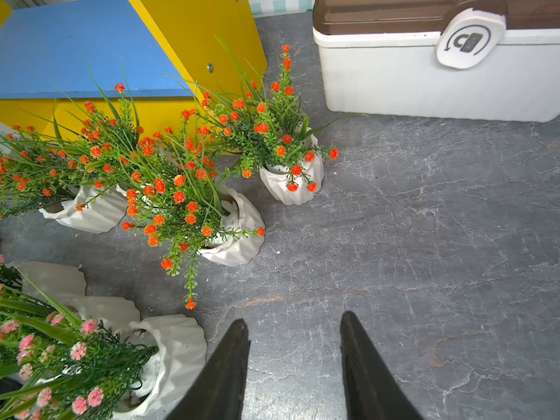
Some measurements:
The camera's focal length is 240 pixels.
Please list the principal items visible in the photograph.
Potted flowers, lidded box, yellow-and-blue furniture, gripper fingers
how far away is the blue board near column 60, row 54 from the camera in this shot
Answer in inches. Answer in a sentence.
The range from the camera to the blue board near column 60, row 54 is 15.1 in.
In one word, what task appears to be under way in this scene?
Arranging
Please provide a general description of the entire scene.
Several white pots holding artificial-looking plants with orange or pink flowers stand on a grey, marble-patterned surface. A yellow and blue piece of furniture and a white container with a brown lid are situated behind them. Two dark gripper fingers extend into view from the lower edge.
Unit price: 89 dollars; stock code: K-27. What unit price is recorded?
The recorded unit price is 89 dollars.
